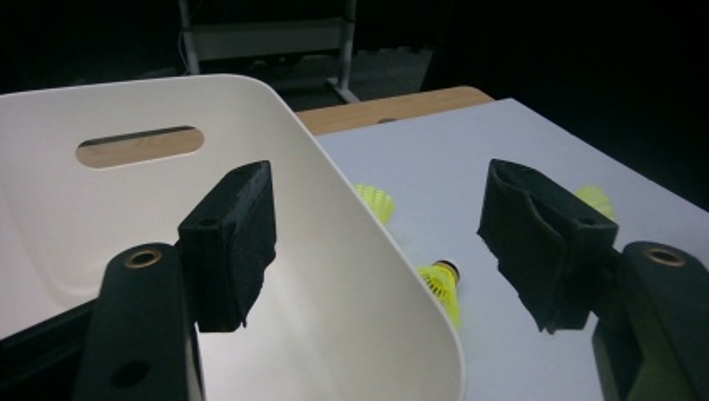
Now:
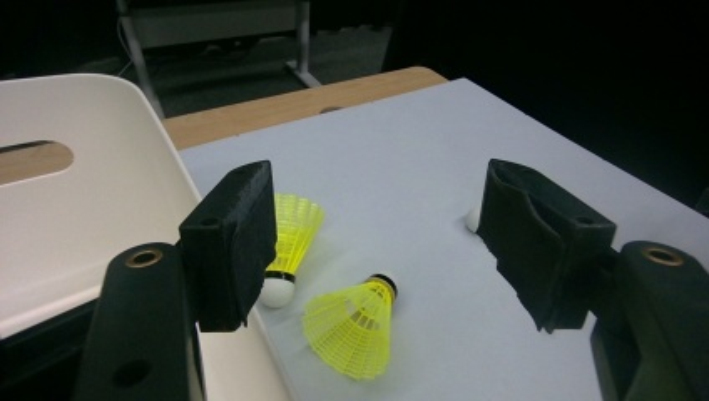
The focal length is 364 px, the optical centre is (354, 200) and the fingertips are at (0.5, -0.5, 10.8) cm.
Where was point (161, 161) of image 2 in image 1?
[288, 147]
